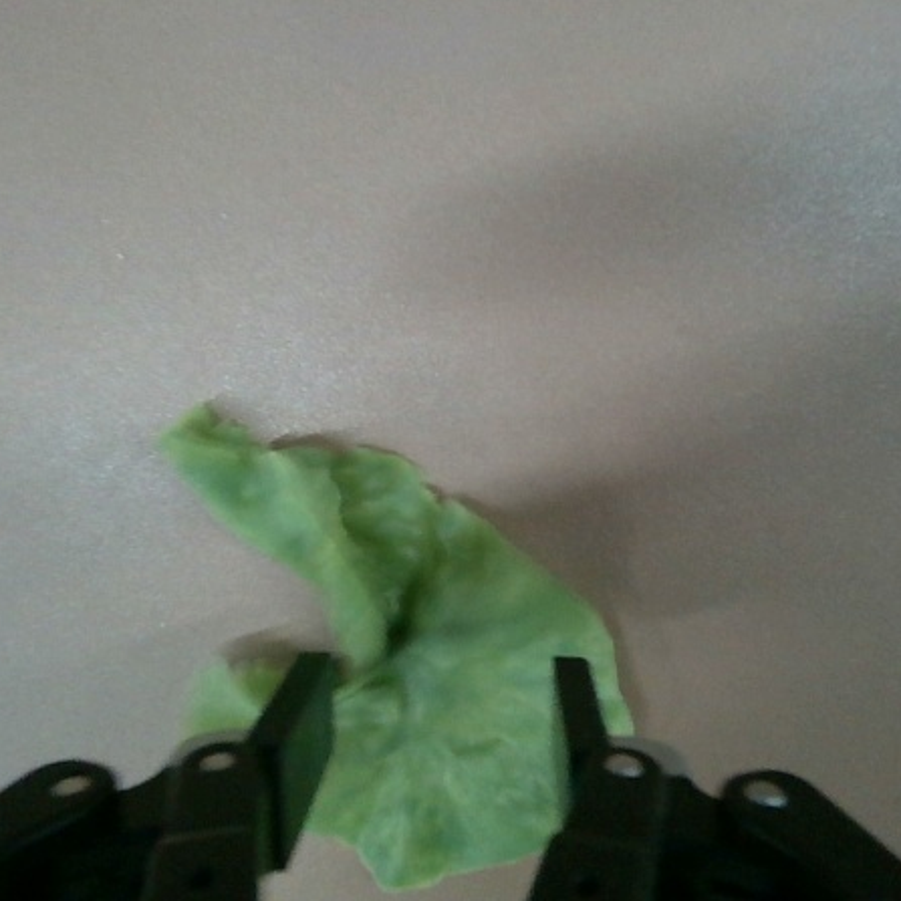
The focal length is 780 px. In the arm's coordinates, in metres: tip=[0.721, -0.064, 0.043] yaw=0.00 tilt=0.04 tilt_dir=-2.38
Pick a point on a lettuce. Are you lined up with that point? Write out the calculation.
Lettuce: pixel (394, 670)
Where the gripper would land: (455, 643)
Gap right in the image ~ -0.017 m
Gap up in the image ~ -0.008 m
Image right, in the arm's axes = (cos(yaw), sin(yaw)) = (cos(0.00), sin(0.00)) = (1.000, 0.000)
Image up, in the arm's axes = (-sin(yaw), cos(yaw)) = (0.000, 1.000)
Move = gap right * image right + gap up * image up = -0.017 * (1.000, 0.000) + (-0.008) * (0.000, 1.000) = (-0.017, -0.008) m
Target = tip + move = (0.721, -0.064) + (-0.017, -0.008) = (0.704, -0.072) m
Distance to move = sqrt((-0.017)**2 + (-0.008)**2) = 0.019 m
Lined up (within 0.02 m)? 0.019 < 0.02, so yes
